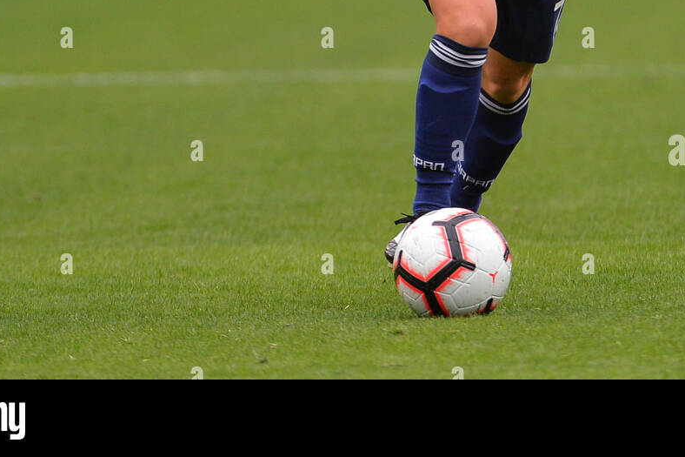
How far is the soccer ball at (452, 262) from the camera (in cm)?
433.6
